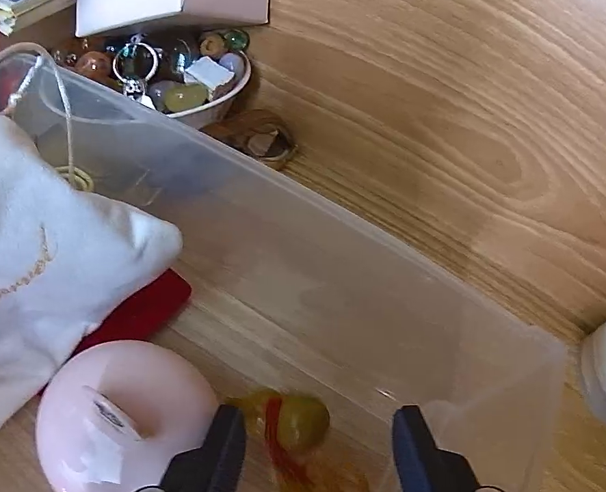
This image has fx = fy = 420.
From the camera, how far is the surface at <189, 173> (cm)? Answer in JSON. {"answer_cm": 14.3}
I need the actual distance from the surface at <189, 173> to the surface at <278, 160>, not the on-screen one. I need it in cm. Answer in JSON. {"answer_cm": 10.2}
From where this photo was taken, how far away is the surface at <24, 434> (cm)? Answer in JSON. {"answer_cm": 12.5}
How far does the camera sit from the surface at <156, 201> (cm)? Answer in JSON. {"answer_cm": 18.3}
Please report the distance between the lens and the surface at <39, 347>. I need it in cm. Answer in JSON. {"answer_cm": 12.8}
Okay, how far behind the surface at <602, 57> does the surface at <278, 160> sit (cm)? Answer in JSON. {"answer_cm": 9.7}
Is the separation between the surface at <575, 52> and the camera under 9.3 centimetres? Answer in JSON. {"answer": false}
